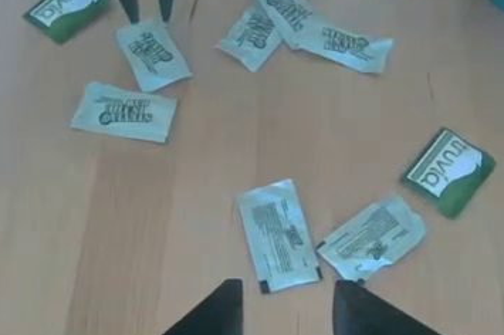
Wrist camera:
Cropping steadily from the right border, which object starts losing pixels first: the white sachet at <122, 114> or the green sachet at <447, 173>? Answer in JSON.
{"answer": "the green sachet"}

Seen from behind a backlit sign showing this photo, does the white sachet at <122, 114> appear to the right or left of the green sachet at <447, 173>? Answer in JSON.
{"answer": "right"}

